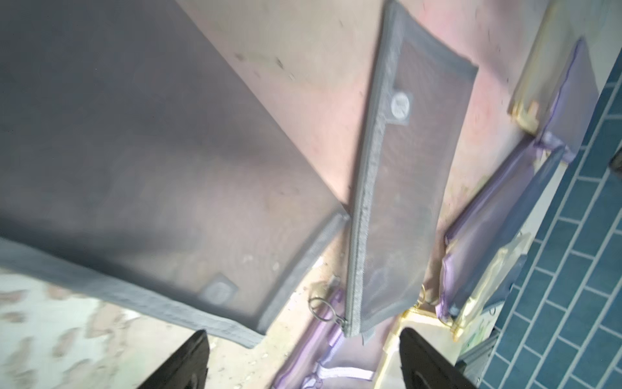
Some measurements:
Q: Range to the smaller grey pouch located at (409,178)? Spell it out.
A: twenty centimetres
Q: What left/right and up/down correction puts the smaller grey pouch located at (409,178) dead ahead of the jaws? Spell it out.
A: right: ten centimetres, up: two centimetres
